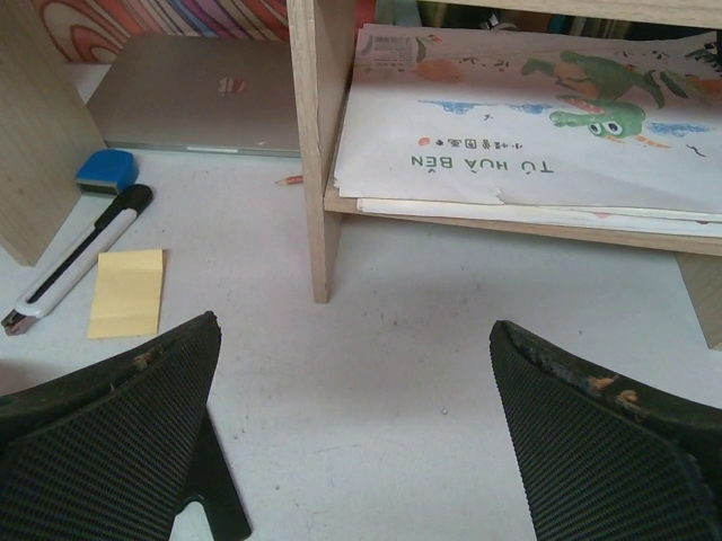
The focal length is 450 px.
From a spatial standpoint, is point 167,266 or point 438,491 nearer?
point 438,491

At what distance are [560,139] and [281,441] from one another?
0.27 metres

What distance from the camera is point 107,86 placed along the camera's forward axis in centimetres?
50.3

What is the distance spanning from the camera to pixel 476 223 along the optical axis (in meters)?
0.26

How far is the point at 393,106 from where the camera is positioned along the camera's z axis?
0.30 m

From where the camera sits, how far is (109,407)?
0.08 meters

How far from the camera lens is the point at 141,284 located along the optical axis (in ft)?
1.19

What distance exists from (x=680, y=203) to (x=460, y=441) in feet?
0.66

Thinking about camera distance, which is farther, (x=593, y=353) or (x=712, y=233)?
(x=593, y=353)

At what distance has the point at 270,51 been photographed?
55.8 centimetres

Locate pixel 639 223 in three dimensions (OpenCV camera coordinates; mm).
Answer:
(160, -30, 254)

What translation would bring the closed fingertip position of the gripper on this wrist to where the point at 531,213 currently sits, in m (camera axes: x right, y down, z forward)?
(0.100, -0.053, 0.105)

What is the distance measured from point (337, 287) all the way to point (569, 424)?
290 millimetres

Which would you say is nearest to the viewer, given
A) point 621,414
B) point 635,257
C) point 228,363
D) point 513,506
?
point 621,414

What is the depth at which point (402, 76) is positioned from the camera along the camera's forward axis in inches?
12.49

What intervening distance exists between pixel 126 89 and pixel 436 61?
36.6 cm

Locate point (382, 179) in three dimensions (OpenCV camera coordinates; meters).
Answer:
(0.013, -0.055, 0.259)

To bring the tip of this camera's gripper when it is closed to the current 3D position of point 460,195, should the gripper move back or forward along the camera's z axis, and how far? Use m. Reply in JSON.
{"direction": "forward", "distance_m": 0.105}

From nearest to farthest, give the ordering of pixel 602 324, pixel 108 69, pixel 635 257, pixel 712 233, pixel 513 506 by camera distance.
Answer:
pixel 712 233 → pixel 513 506 → pixel 602 324 → pixel 635 257 → pixel 108 69

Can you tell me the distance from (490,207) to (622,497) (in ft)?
0.64

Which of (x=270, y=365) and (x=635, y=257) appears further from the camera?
(x=635, y=257)

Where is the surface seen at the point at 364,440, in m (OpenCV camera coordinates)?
(0.003, 0.114, 0.308)

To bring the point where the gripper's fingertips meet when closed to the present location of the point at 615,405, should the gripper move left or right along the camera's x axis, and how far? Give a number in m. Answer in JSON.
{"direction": "right", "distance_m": 0.047}

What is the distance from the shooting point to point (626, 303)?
0.38 meters

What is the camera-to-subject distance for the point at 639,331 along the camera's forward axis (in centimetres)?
36.5

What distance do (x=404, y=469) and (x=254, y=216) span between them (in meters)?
0.25

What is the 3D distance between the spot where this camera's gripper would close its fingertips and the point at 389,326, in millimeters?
212
